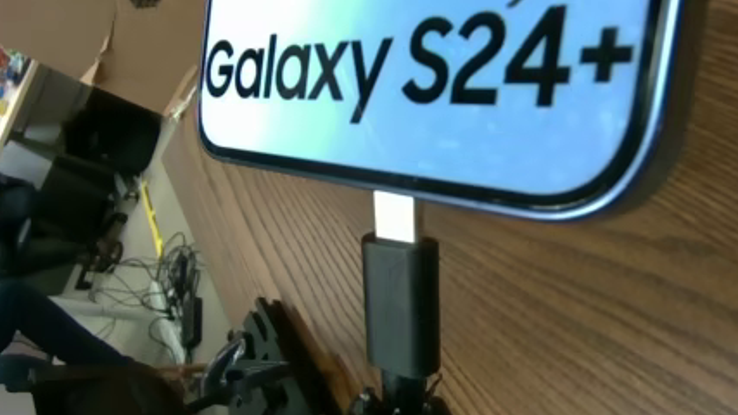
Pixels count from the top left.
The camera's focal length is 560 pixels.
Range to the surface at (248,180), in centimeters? around 55 cm
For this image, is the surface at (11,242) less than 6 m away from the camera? yes
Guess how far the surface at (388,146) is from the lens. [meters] around 0.06 m
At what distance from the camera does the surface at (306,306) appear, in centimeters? around 41 cm
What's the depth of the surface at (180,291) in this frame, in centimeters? around 246 cm
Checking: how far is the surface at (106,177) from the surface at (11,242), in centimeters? around 61 cm
